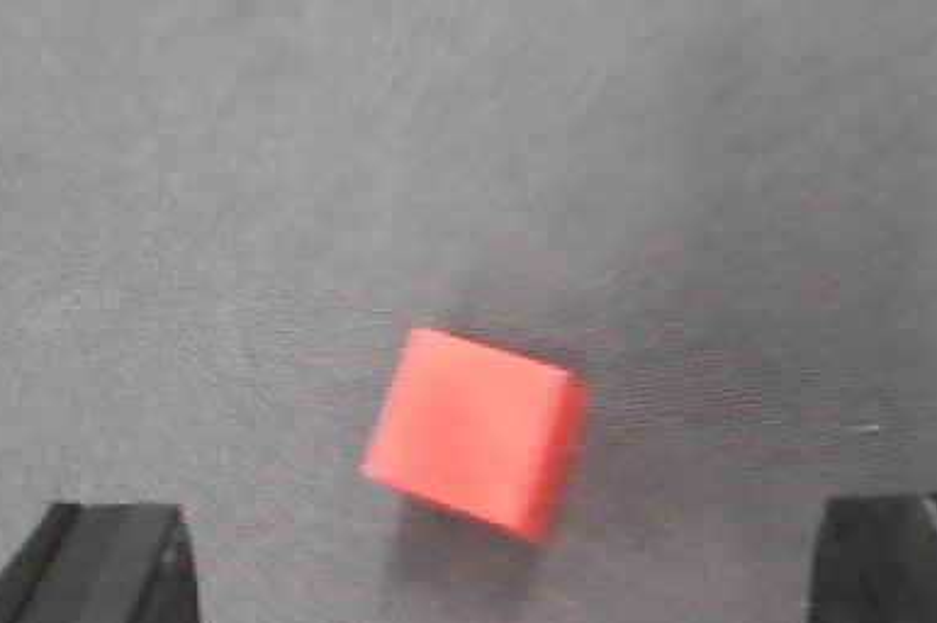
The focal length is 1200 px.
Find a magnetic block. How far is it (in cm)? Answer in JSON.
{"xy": [480, 422], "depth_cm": 24.5}
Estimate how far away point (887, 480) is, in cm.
26.4
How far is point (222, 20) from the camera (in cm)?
32.1
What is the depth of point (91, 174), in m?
0.312
